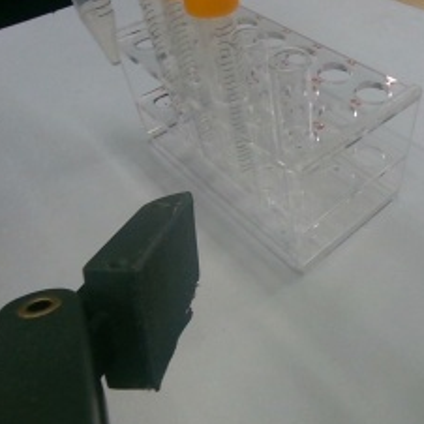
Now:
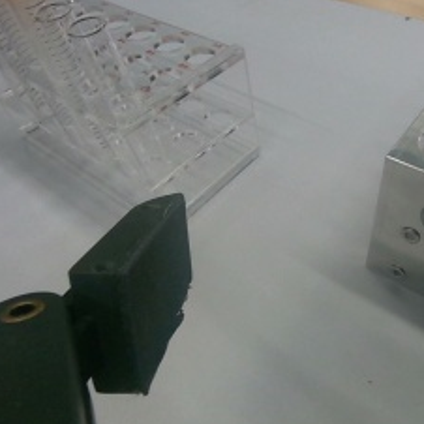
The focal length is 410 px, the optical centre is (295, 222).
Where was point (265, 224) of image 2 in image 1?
[406, 280]
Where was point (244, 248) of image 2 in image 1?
[384, 306]
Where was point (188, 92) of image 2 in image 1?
[362, 136]
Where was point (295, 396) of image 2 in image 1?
out of view
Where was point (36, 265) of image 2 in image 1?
hidden
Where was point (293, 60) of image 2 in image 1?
out of view
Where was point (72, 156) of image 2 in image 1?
[197, 169]
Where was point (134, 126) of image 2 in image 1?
[308, 170]
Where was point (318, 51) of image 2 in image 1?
out of view
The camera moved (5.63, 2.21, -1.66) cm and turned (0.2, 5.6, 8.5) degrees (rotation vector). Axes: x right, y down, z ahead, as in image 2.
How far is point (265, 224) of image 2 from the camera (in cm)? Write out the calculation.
Match in image 1: (406, 280)
Lens distortion: small
Without the rotation = (406, 280) rotated by (-0.2, -5.6, -8.5) degrees = (371, 266)
Shift in x = 371 - 265 = 106 px
Pixels from centre = 371 - 295 = 76 px
Depth = (focal length · move right - pixels from centre · move ahead) / shift = (410 · 5.63 - 76 · (-1.66)) / 106 = (2308.3 - (-126.16)) / 106 = 2434.46 / 106 = 23.0 cm
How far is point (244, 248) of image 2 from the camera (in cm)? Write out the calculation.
Match in image 1: (384, 306)
Lens distortion: small
Without the rotation = (384, 306) rotated by (-0.2, -5.6, -8.5) degrees = (354, 295)
Shift in x = 354 - 244 = 110 px
Pixels from centre = 354 - 295 = 59 px
Depth = (focal length · move right - pixels from centre · move ahead) / shift = (410 · 5.63 - 59 · (-1.66)) / 110 = (2308.3 - (-97.94)) / 110 = 2406.24 / 110 = 21.9 cm
